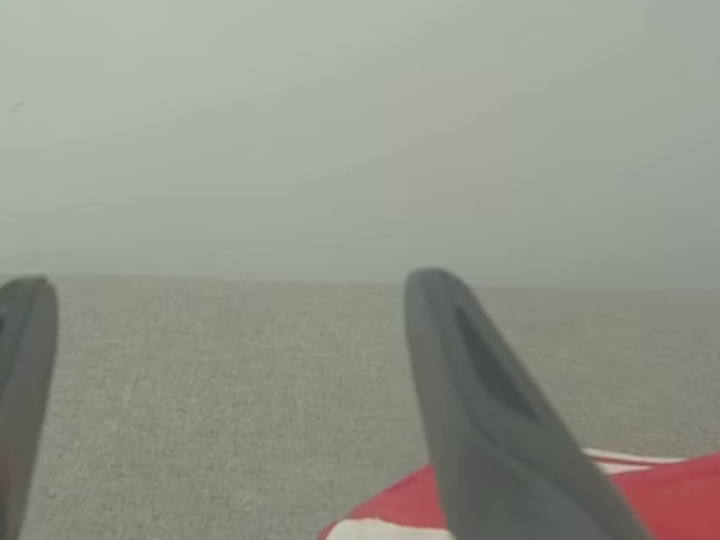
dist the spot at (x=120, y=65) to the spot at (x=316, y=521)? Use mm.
436 mm.

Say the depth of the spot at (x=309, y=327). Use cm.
45.7 cm.

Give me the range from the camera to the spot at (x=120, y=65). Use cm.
64.6 cm.

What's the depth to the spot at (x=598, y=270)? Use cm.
71.2 cm.

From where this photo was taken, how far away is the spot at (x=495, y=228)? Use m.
0.701 m.

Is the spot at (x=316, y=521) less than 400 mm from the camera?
Yes.

